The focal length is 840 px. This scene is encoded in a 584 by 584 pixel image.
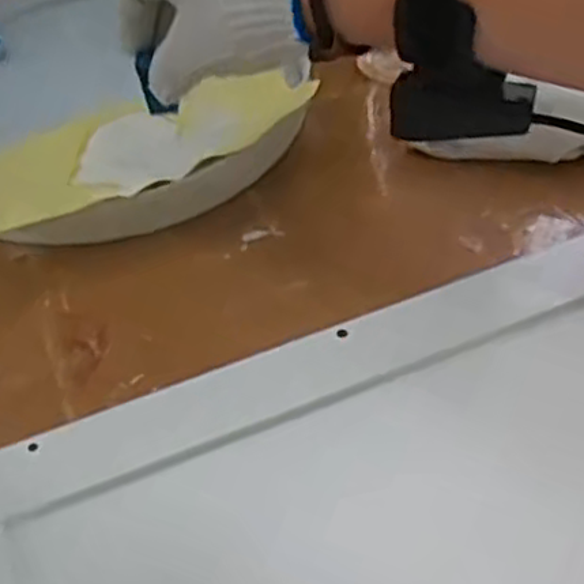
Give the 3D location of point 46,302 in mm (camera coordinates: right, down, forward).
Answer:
(-147, 8, 515)

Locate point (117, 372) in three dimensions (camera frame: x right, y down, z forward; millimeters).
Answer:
(-98, 46, 475)

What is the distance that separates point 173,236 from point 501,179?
8.45 inches

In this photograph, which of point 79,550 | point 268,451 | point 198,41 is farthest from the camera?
point 198,41

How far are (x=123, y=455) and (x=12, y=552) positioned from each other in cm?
6.3

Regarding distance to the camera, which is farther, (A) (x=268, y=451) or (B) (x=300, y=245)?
(B) (x=300, y=245)

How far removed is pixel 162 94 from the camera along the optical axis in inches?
19.10

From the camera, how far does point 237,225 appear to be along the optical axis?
55.1cm

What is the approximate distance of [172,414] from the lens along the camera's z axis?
15.79 inches

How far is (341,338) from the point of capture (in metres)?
0.423

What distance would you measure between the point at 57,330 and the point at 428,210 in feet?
0.780

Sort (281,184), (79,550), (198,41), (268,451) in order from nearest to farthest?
(79,550), (268,451), (198,41), (281,184)

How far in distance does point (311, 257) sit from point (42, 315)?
16.4 centimetres

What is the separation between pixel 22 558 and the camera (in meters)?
0.351

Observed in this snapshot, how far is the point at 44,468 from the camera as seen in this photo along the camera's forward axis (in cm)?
38.1

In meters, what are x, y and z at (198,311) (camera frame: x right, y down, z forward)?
(-0.055, 0.013, 0.502)

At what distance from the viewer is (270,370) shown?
412 millimetres

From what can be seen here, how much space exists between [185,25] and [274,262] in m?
0.144

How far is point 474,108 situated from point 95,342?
0.244 m

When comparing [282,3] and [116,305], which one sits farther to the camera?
[116,305]

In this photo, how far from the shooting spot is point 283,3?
0.405 m

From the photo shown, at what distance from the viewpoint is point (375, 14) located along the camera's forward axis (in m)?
0.392

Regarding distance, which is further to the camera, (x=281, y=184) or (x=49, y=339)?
(x=281, y=184)
